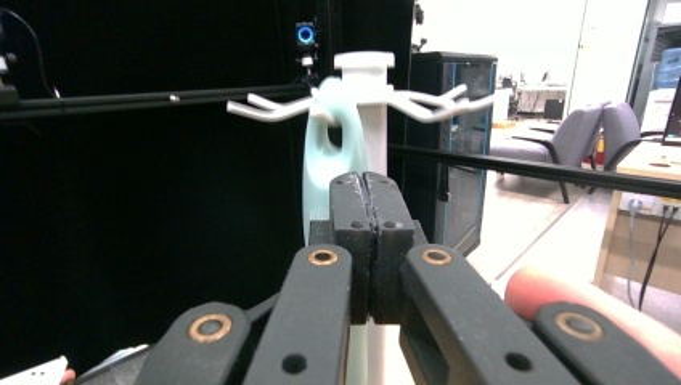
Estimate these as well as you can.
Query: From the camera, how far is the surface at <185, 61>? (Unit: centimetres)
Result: 104 cm.
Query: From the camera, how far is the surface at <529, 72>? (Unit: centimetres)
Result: 392 cm.
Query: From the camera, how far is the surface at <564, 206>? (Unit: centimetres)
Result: 272 cm.
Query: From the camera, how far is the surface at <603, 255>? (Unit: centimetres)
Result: 129 cm.
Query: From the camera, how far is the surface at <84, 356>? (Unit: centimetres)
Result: 103 cm.
